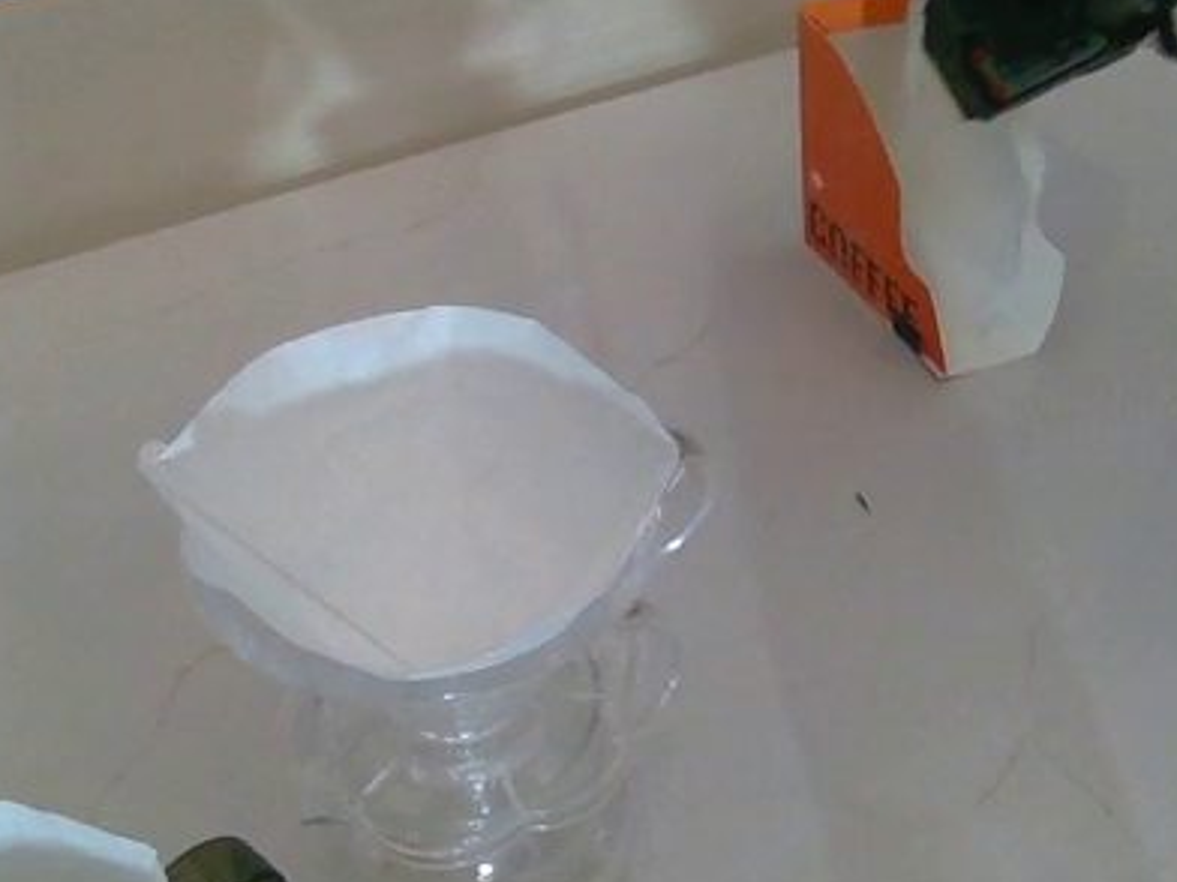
Input: Width of the paper filter located at (424,493) please. A rough figure will do.
Output: 10 centimeters
Input: Which lies at a shorter distance from the camera: the dripper located at (484,850) or the paper filter located at (424,493)?
Output: The paper filter.
